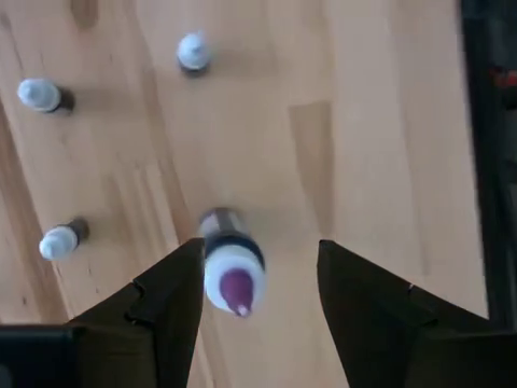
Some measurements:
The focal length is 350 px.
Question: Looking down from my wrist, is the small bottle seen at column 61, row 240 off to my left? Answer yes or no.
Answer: Yes.

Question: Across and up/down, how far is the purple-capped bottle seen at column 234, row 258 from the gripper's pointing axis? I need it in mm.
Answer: 11 mm left / 22 mm down.

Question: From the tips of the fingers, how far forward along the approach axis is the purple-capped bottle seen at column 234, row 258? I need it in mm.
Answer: 39 mm.

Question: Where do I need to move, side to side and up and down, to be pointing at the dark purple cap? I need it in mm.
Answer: 10 mm left / 27 mm down.

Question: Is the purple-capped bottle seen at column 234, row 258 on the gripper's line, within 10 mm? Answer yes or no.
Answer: No.

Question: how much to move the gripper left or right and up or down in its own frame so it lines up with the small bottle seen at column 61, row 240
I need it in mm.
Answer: 111 mm left / 37 mm down.

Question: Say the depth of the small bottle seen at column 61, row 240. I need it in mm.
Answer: 201 mm.

